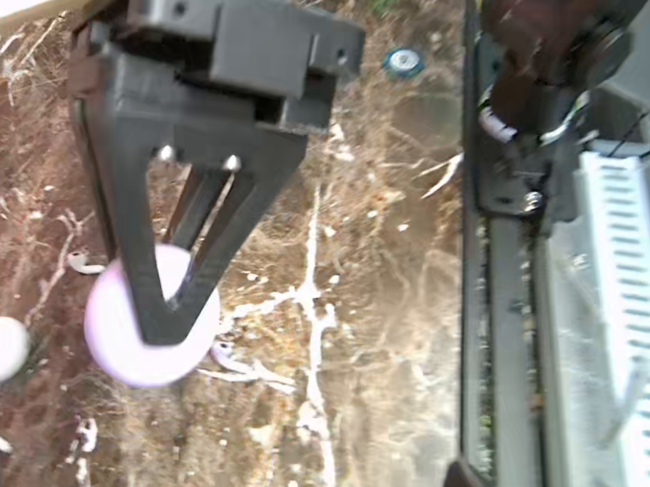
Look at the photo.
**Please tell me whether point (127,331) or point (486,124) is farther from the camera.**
point (486,124)

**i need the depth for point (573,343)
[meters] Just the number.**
0.385

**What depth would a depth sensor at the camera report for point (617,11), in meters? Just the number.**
0.346

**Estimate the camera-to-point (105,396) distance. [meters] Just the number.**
0.344

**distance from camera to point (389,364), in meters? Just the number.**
0.371

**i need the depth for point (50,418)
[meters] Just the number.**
0.334

